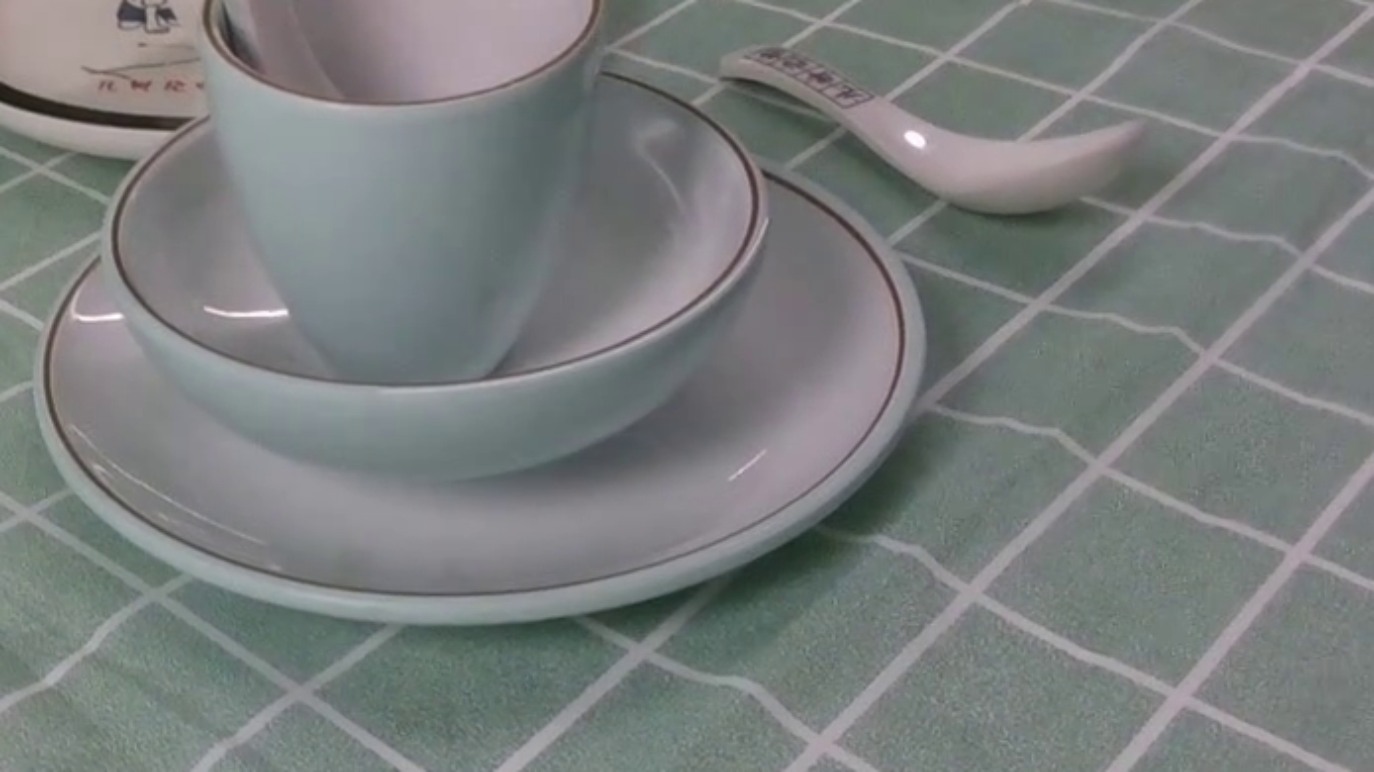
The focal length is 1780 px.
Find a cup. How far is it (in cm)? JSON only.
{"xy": [404, 179], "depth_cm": 30.9}
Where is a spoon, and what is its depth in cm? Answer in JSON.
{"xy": [994, 175], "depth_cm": 41.9}
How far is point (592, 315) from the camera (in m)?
0.37
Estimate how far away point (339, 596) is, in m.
0.31
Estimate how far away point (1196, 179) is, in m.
0.44
